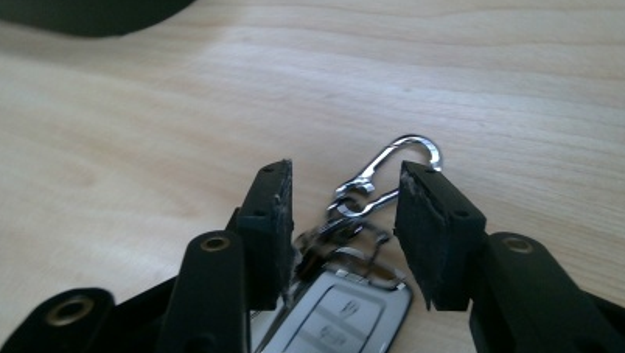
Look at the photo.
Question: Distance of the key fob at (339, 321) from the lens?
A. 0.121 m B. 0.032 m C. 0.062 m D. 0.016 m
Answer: A. 0.121 m

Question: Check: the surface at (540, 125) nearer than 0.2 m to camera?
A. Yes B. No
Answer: A. Yes

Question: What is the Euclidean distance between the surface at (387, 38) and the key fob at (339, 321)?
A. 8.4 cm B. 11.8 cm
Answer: B. 11.8 cm

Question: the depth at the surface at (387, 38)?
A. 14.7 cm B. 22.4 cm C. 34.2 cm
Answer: A. 14.7 cm

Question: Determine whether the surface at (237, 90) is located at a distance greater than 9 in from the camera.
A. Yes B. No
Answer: B. No

